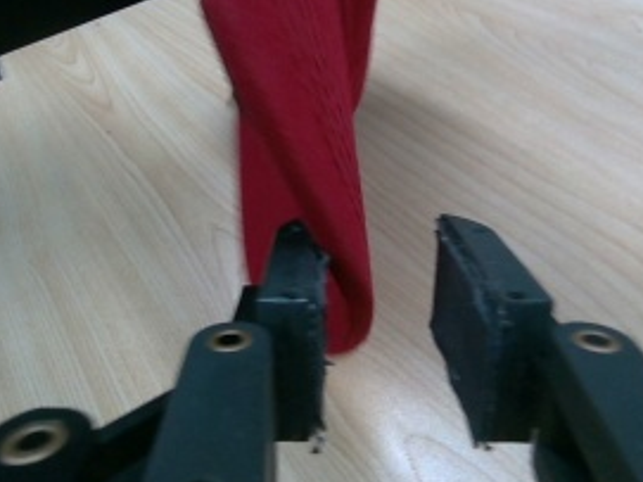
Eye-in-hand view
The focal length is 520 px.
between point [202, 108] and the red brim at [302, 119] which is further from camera point [202, 108]
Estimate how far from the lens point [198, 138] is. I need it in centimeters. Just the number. 29.1
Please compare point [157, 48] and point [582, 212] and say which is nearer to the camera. point [582, 212]
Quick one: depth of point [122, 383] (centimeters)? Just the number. 19.4
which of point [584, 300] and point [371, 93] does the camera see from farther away point [371, 93]
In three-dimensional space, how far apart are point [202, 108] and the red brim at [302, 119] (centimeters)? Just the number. 24.1
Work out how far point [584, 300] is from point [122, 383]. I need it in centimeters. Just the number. 17.5
